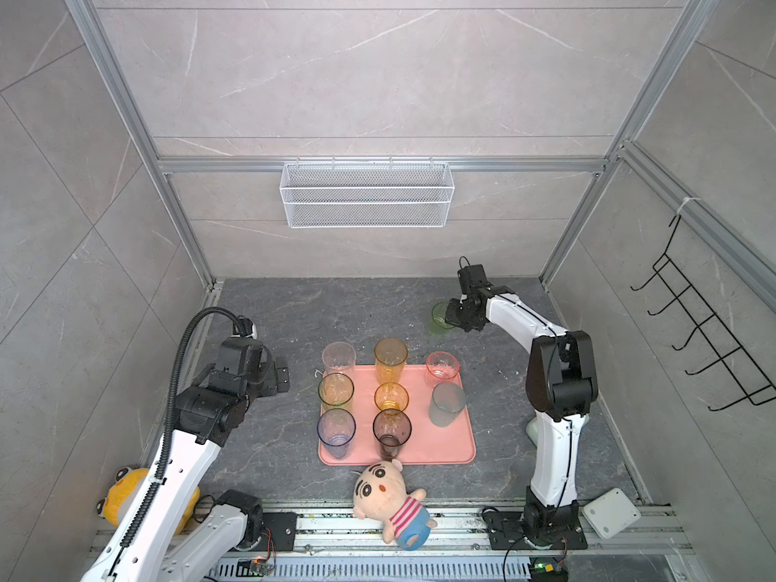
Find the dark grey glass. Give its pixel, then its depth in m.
(391, 435), 0.868 m
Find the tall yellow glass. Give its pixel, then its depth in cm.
(394, 353), 87.4 cm
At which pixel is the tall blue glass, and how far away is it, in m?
(337, 429), 0.853 m
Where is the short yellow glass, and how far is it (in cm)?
(389, 395), 91.0 cm
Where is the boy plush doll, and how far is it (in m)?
(381, 485), 0.727 m
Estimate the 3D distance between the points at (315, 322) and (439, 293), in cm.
42.9
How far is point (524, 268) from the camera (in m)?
1.254
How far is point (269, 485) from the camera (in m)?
0.813
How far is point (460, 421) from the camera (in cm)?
90.2
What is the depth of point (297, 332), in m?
1.094
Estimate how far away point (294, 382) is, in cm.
98.4
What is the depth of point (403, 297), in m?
1.187
